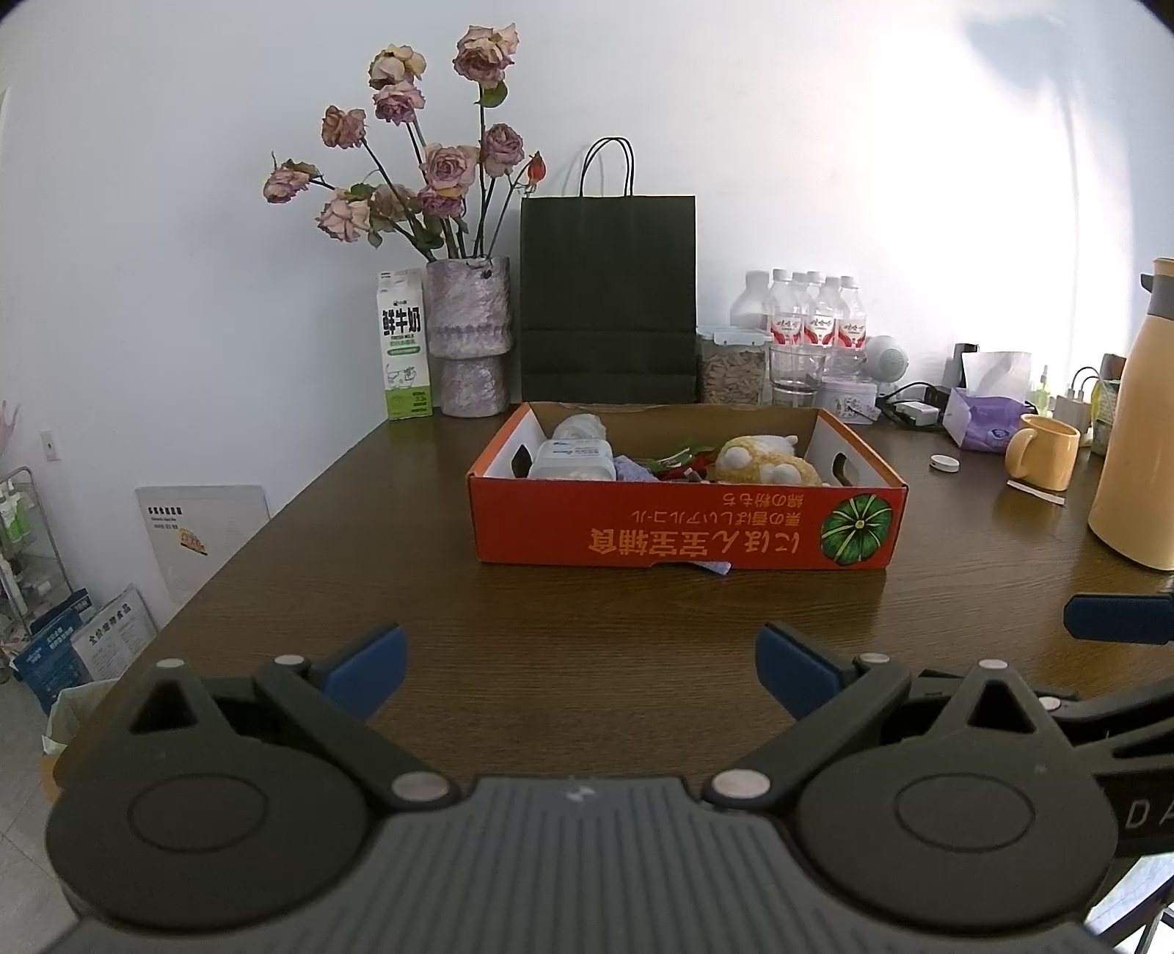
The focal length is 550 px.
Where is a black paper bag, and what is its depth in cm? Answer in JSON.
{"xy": [608, 293], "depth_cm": 75.2}
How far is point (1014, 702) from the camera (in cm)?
6.5
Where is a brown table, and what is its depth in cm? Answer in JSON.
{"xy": [439, 601], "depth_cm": 37.7}
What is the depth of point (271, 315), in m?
0.876
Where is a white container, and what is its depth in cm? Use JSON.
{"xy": [573, 461], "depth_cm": 41.8}
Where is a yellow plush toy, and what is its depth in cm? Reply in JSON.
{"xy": [763, 461], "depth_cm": 47.8}
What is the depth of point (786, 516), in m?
0.378
